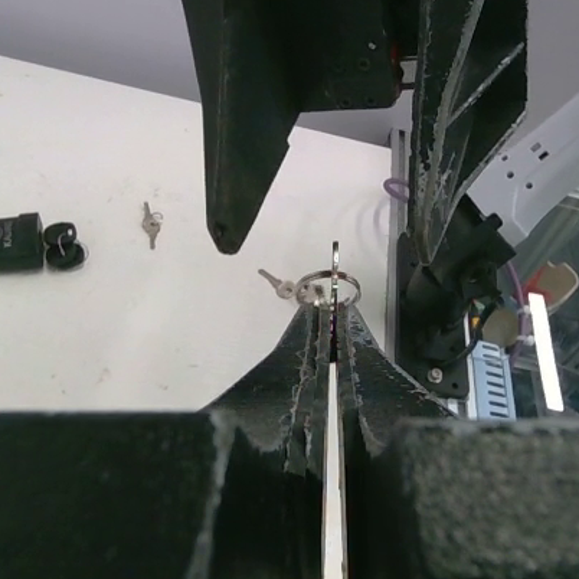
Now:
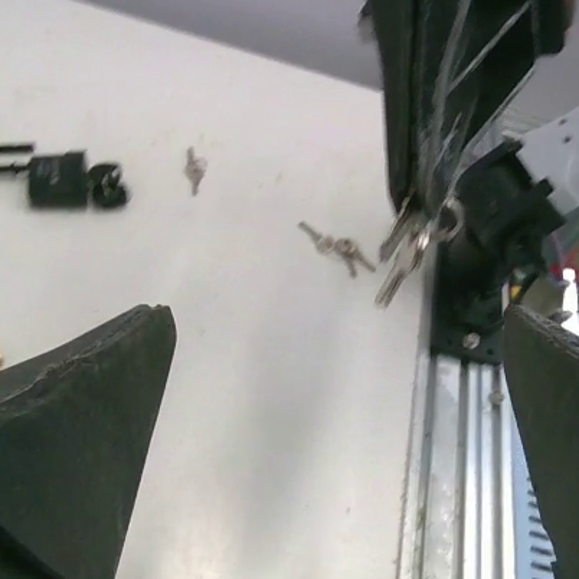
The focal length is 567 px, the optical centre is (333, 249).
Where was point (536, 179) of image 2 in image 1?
[485, 214]
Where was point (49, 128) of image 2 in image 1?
[0, 192]
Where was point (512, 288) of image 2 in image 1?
[472, 320]
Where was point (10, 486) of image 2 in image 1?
on the gripper
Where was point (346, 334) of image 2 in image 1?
hidden
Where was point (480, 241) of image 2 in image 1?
[436, 278]
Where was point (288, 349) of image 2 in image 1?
hidden
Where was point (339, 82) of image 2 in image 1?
hidden
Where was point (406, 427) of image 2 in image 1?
hidden
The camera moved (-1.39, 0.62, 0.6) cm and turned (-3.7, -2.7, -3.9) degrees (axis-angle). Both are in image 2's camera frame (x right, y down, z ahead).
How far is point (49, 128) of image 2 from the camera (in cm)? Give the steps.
Match in image 1: (0, 192)
Lens distortion: small
With the camera's turn undone = (0, 192) rotated by (3.7, 2.7, 3.9) degrees = (38, 135)
Shift in x = 38 - 49 = -11 px
Pixels from centre = 38 - 333 = -295 px
Depth = (focal length × move right - pixels from centre × move ahead) / shift = (567 × (-1.39) - (-295) × 0.6) / (-11) = (-788.13 - (-177)) / (-11) = -611.13 / (-11) = 55.6 cm
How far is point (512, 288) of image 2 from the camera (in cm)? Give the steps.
Match in image 1: (472, 320)
Lens distortion: small
With the camera's turn undone = (472, 320) rotated by (3.7, 2.7, 3.9) degrees = (496, 294)
Shift in x = 496 - 512 = -16 px
Pixels from centre = 496 - 333 = 163 px
Depth = (focal length × move right - pixels from centre × move ahead) / shift = (567 × (-1.39) - 163 × 0.6) / (-16) = (-788.13 - 97.8) / (-16) = -885.93 / (-16) = 55.4 cm
